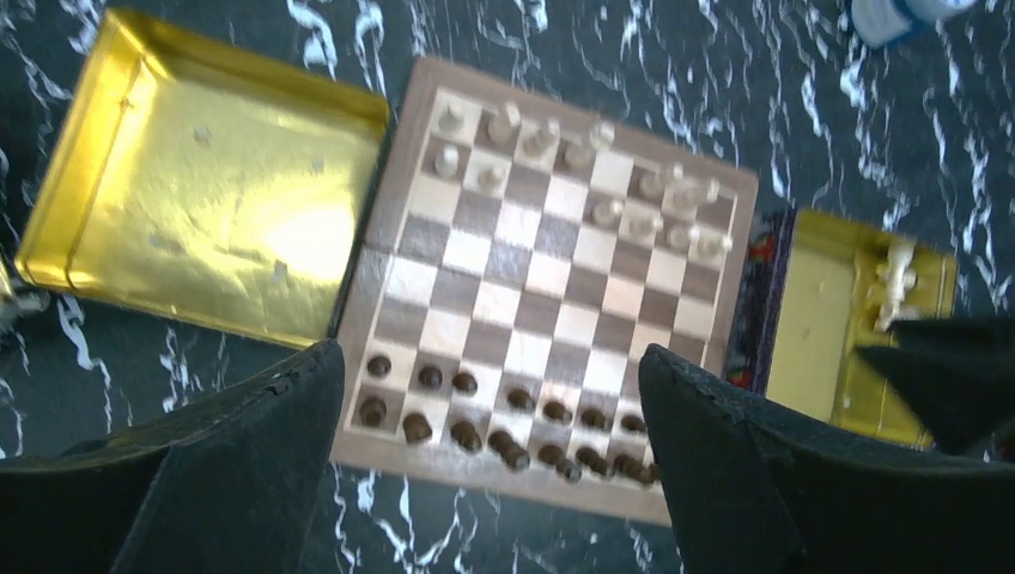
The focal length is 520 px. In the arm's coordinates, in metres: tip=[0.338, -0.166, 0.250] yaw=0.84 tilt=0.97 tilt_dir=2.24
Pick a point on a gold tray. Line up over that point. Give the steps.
Gold tray: at (199, 212)
Going straight down, the gripper lands at: (418, 339)
Gap right in the picture ≈ -0.145 m
Gap up in the picture ≈ 0.084 m
Picture right, in the arm's axes = (cos(yaw), sin(yaw)) = (cos(0.84), sin(0.84)) = (0.667, 0.745)
Picture up, in the arm's axes = (-sin(yaw), cos(yaw)) = (-0.745, 0.667)
Move = gap right × picture right + gap up × picture up = -0.145 × (0.667, 0.745) + 0.084 × (-0.745, 0.667) = (-0.159, -0.052) m
Goal = tip + move = (0.338, -0.166) + (-0.159, -0.052) = (0.179, -0.218) m
Length of the move = √((-0.159)² + (-0.052)²) = 0.167 m
Lined up already (within 0.02 m)? 0.167 ≥ 0.02, so no
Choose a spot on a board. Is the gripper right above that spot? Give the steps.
Board: at (516, 292)
Going straight down, the gripper lands at: (418, 339)
Gap right in the picture ≈ 0.069 m
Gap up in the picture ≈ 0.032 m
Picture right, in the arm's axes = (cos(yaw), sin(yaw)) = (cos(0.84), sin(0.84)) = (0.667, 0.745)
Picture up, in the arm's axes = (-sin(yaw), cos(yaw)) = (-0.745, 0.667)
Move = gap right × picture right + gap up × picture up = 0.069 × (0.667, 0.745) + 0.032 × (-0.745, 0.667) = (0.022, 0.073) m
Goal = tip + move = (0.338, -0.166) + (0.022, 0.073) = (0.360, -0.093) m
Length of the move = √(0.022² + 0.073²) = 0.076 m
Lined up (within 0.02 m)? 0.076 ≥ 0.02, so no
